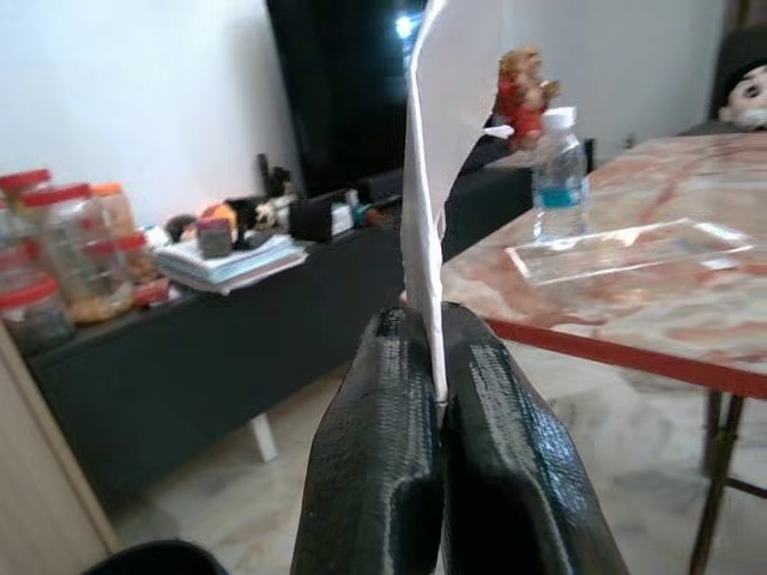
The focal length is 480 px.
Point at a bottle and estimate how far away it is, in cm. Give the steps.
Pixel: (560, 182)
Edges: (560, 108), (560, 237)
Apparent size = 237 - 108 = 129 px
True size ~ 12.8 cm
Depth = focal length * true size / apparent size = 480 * 12.8 / 129 = 47.6 cm
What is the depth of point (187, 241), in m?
1.227
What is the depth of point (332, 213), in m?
1.208
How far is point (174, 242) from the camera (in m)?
1.249
